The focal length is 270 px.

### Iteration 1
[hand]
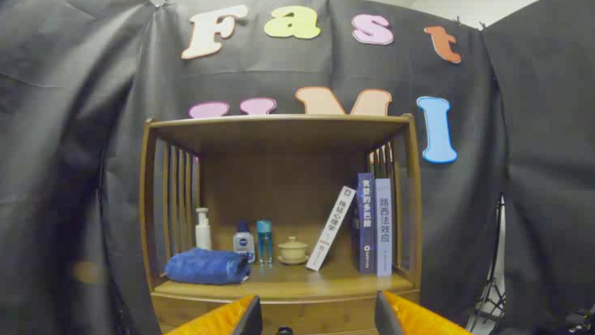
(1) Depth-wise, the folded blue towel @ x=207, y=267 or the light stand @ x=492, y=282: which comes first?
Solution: the folded blue towel
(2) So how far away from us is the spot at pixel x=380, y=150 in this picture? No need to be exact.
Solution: 28in

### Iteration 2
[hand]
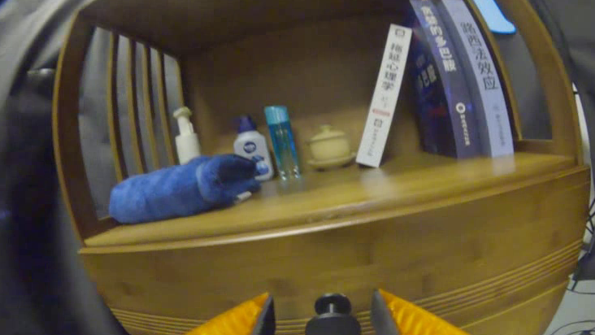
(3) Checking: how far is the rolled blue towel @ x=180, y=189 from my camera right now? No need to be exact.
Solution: 10in
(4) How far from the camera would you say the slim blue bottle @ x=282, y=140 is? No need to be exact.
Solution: 18in
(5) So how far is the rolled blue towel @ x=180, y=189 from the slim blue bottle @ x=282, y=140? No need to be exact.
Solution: 9in
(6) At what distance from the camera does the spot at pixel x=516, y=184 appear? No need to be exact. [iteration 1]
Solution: 34in
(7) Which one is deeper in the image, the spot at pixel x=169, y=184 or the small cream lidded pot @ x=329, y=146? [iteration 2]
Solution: the small cream lidded pot @ x=329, y=146
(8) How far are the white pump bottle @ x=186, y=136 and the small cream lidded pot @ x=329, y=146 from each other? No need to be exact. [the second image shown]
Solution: 10in
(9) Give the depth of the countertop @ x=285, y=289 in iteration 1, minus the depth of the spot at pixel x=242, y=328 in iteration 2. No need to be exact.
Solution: 15in
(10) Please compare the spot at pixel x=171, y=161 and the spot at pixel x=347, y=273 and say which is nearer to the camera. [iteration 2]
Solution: the spot at pixel x=347, y=273
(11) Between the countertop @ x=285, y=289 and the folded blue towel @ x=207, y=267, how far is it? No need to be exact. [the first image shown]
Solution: 7in
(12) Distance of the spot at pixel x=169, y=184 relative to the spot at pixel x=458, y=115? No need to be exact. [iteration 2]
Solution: 14in
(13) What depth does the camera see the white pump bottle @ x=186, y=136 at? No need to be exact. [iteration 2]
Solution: 18in
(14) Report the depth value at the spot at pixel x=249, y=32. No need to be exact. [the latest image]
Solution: 20in
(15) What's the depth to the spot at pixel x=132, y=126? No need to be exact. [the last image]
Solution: 14in
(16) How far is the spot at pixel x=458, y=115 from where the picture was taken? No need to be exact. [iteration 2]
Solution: 11in
